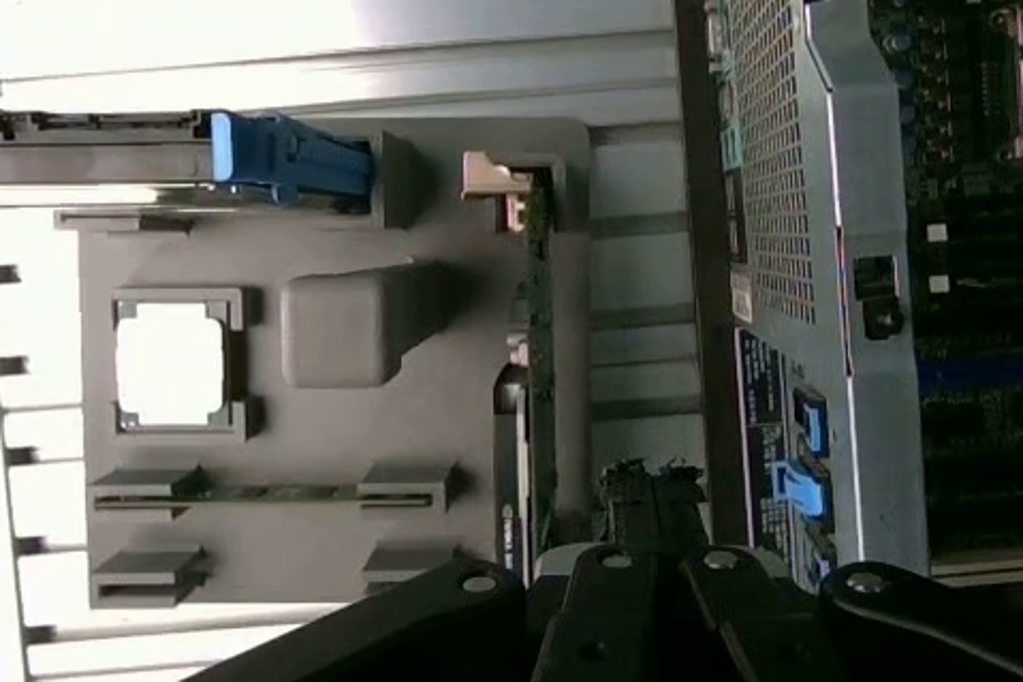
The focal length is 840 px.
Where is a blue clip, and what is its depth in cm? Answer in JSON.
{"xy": [276, 152], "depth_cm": 21.7}
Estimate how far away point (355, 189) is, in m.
0.307
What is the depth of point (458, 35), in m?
0.361
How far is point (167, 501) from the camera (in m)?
0.331
